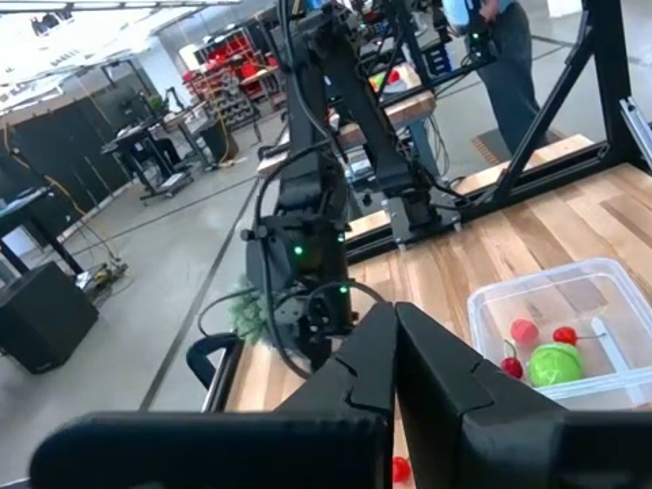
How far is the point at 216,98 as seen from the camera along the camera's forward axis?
202.38 inches

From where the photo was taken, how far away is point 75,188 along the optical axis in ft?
14.37

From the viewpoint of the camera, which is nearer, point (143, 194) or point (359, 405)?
point (359, 405)

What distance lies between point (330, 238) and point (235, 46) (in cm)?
525.5

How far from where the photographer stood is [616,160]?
0.70 meters

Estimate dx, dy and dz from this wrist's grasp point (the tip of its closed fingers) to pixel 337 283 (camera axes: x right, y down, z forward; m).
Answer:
(-0.005, 0.022, 0.373)

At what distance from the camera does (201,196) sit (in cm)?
464.1

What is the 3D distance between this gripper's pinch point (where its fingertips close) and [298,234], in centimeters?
36.6

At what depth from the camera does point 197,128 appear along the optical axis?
4992mm

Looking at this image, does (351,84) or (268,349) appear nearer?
(351,84)

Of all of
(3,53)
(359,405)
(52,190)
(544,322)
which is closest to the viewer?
(359,405)

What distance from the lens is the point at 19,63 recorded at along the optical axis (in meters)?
4.32

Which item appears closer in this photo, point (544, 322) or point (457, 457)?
point (457, 457)

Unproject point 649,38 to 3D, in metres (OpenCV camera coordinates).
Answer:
(2.402, -1.529, 3.059)

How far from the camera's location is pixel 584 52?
2.047 feet

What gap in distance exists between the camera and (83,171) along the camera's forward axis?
4554 millimetres

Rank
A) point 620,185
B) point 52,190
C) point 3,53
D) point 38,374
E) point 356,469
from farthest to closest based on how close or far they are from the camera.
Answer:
point 3,53 → point 52,190 → point 38,374 → point 620,185 → point 356,469

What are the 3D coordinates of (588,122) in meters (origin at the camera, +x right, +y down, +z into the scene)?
(1.476, -0.683, 2.349)

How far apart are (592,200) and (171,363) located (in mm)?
2111

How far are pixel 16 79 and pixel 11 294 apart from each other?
256.9cm

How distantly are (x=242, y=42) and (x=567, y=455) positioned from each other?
5668 mm

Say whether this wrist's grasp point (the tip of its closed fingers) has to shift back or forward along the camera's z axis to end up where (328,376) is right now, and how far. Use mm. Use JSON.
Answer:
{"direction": "back", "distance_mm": 40}

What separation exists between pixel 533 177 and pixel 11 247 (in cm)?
398.3

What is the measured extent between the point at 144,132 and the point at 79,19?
3.987ft

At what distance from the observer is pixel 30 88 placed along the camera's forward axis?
4.42m

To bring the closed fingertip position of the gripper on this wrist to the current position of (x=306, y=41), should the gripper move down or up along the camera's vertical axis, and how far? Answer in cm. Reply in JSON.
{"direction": "up", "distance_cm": 25.7}

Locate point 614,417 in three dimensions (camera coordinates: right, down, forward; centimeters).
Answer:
(2.3, 1.4, 3.3)
